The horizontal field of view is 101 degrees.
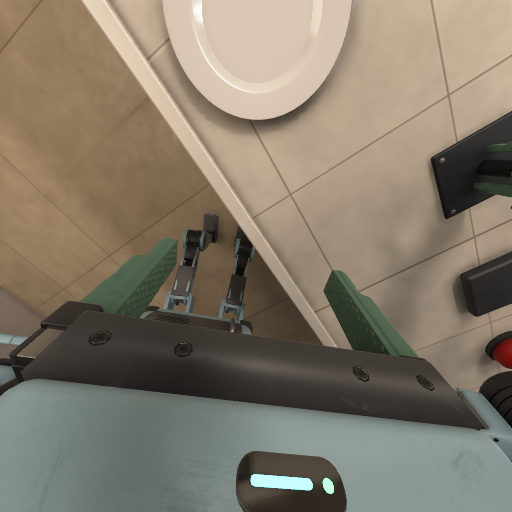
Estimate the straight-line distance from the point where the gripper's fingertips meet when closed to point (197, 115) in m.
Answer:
0.336

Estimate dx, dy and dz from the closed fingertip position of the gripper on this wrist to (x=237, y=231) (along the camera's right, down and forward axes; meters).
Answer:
(-0.120, -0.168, 1.220)

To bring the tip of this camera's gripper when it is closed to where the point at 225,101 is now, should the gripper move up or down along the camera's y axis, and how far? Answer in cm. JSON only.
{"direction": "up", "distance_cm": 25.5}

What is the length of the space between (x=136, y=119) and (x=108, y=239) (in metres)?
0.769

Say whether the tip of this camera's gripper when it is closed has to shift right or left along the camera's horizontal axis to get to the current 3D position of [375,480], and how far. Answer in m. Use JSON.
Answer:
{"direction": "right", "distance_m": 0.023}

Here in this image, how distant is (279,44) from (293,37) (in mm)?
22

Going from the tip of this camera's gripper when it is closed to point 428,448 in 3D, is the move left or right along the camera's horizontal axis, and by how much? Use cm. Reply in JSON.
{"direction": "right", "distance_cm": 3.8}

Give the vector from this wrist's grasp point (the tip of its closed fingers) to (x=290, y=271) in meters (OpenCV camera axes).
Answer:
(0.082, 0.029, 0.343)

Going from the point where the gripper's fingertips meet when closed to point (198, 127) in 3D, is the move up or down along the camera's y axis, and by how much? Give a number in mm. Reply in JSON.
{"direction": "up", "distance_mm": 232}

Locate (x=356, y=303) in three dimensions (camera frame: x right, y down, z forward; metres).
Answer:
(0.057, 0.027, 0.119)

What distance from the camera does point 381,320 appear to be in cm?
10.8

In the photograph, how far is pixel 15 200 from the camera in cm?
128.9

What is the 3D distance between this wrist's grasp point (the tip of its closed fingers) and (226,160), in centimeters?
30.5

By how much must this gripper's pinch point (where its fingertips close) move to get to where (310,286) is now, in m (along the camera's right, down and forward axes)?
(0.134, 0.067, 0.363)

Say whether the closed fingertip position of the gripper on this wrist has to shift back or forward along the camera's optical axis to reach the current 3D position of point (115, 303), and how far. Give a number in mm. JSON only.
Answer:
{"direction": "back", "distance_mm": 71}

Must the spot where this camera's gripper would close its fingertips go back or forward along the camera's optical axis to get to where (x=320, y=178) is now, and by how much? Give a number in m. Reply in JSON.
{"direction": "forward", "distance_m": 0.253}

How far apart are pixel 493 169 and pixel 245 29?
1.543 ft

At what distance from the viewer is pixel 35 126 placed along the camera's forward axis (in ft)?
3.677

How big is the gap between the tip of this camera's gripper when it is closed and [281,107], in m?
0.314

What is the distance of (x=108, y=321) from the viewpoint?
0.058 m
